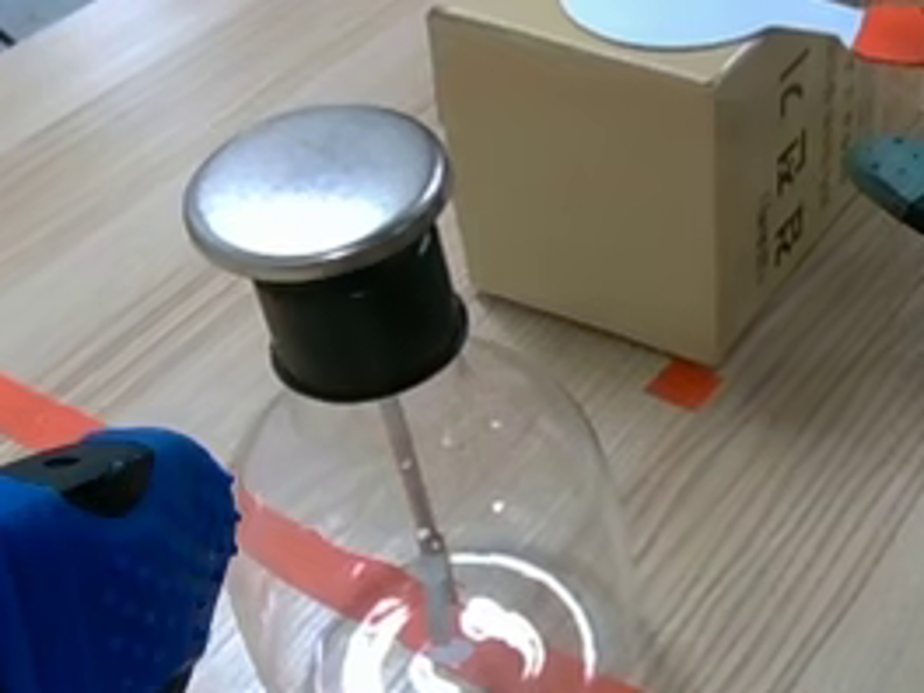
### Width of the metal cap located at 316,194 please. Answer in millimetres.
40 millimetres

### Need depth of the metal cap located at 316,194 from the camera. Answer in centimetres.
24.6 centimetres

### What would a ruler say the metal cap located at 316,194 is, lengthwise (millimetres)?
57 millimetres

